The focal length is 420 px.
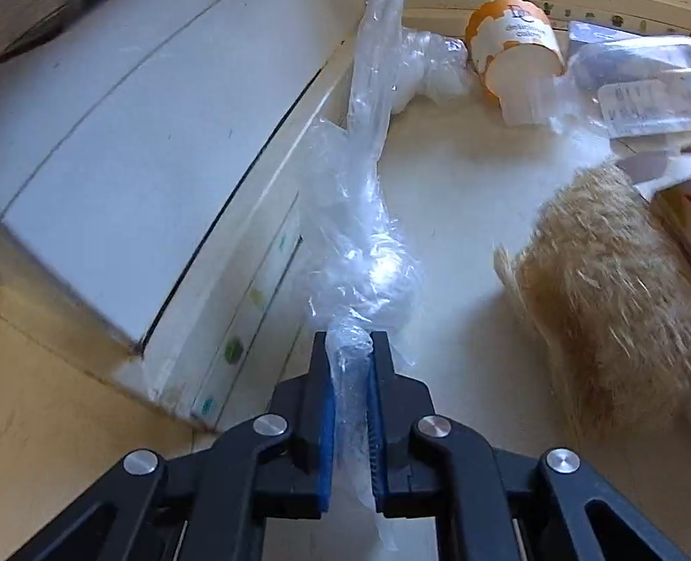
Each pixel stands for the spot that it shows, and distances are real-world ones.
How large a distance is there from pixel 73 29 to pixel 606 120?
0.835 feet

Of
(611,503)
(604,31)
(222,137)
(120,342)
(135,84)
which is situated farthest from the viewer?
(604,31)

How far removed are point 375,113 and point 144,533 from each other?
0.426 feet

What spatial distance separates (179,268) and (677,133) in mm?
276

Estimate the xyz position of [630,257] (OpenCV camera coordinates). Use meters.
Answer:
(0.086, -0.005, 0.105)

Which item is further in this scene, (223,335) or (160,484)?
(223,335)

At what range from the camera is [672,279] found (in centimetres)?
9.8

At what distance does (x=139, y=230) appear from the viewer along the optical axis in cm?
12.0

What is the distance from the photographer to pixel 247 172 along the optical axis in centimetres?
16.7

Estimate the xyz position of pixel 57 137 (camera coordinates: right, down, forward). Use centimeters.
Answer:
(-7.4, -3.5, 8.4)

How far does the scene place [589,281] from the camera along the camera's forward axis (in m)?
0.110

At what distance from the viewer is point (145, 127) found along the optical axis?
4.40 inches

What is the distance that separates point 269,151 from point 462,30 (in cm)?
15.9

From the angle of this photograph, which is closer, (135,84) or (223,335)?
(135,84)

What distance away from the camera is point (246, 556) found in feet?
0.171

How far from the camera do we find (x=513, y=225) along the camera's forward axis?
6.85 inches

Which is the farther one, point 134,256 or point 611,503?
point 134,256

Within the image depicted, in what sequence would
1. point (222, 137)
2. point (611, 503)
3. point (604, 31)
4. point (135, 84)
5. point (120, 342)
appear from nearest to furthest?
point (611, 503), point (135, 84), point (120, 342), point (222, 137), point (604, 31)

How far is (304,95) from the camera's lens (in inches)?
7.68

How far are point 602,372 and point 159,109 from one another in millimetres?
159

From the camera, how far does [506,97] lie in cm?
19.6

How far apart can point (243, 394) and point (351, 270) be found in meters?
0.069

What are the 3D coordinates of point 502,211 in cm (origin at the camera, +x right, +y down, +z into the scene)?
(7.2, -3.0, 17.9)
